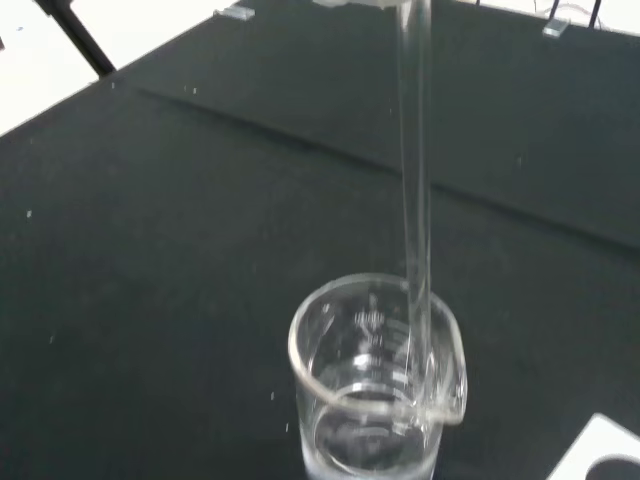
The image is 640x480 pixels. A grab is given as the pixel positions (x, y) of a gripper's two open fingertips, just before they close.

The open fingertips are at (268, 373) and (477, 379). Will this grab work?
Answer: Yes

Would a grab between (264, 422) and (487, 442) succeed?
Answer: Yes

